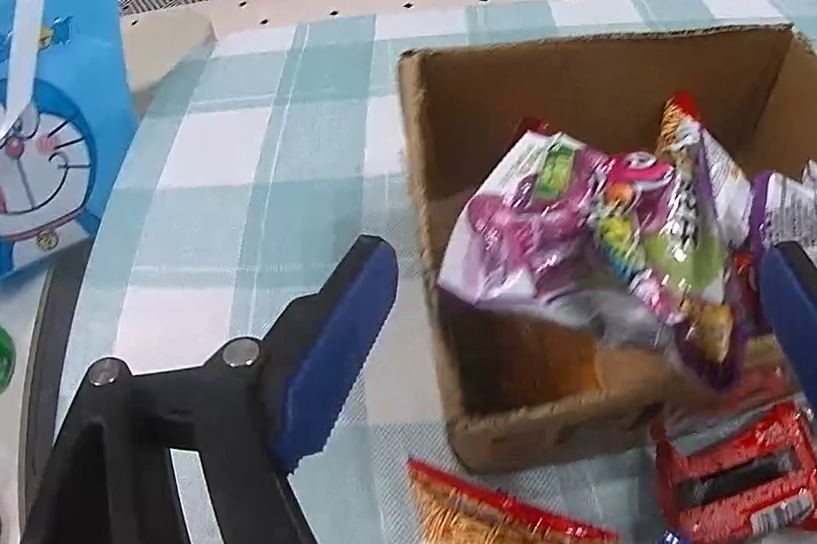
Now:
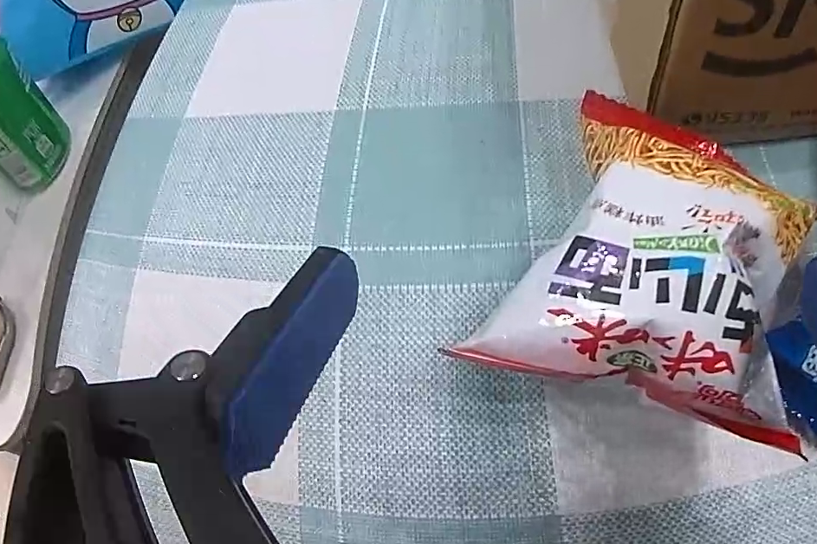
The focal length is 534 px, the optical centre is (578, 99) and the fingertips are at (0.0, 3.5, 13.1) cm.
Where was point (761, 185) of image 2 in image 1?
out of view
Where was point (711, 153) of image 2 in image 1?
[514, 512]
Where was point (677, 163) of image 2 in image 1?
out of view
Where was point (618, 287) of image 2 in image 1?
out of view
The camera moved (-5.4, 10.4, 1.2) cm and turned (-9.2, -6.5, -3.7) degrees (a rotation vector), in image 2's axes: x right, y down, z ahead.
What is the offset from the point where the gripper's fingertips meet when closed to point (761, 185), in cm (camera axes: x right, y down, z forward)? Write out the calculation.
Same point in image 1: out of view, so can't triangulate
Estimated depth ≈ 13.9 cm
Right of the camera ≈ 5.0 cm
Down from the camera ≈ 2.4 cm
From the fingertips = (right, down, depth) - fingertips = (5.0, 2.4, 13.9) - (0.0, 3.5, 13.1) = (5.0, -1.1, 0.8) cm
Between the fingers? no
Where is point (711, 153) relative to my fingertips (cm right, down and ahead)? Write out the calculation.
Same point in image 1: (514, 512)
Lens distortion: too large to triangulate
Estimated depth ≈ 15.0 cm
Right of the camera = (x - centre x) * depth / focal length = (711 - 578) * 15.0 / 534 = 3.7 cm
Down from the camera = (y - centre y) * depth / focal length = (153 - 99) * 15.0 / 534 = 1.5 cm
From the fingertips = (right, down, depth) - fingertips = (3.7, 1.5, 15.0) - (0.0, 3.5, 13.1) = (3.7, -2.0, 1.9) cm
Between the fingers? no
